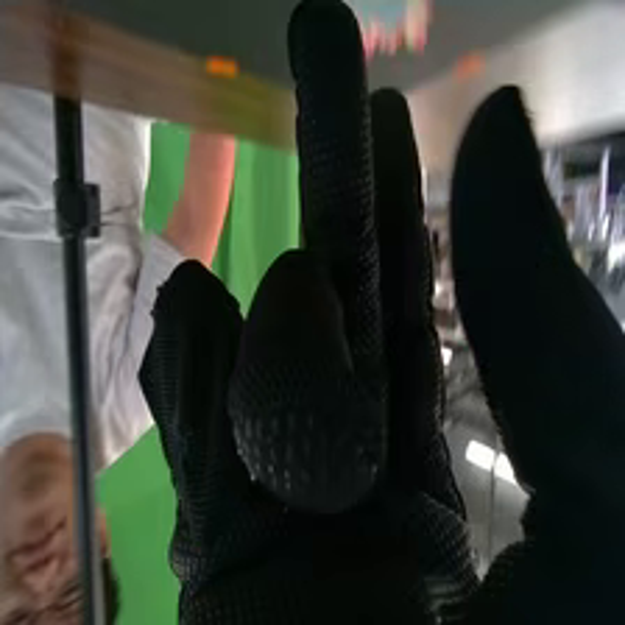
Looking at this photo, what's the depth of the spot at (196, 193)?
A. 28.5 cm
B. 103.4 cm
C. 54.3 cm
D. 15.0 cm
C
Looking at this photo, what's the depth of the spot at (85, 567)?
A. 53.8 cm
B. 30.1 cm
B
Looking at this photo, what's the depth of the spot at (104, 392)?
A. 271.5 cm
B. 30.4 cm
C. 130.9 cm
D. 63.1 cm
D
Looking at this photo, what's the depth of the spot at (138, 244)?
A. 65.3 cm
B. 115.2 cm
A
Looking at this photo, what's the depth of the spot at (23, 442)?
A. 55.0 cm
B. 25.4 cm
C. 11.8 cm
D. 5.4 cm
A
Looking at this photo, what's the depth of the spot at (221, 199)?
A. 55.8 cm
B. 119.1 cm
A
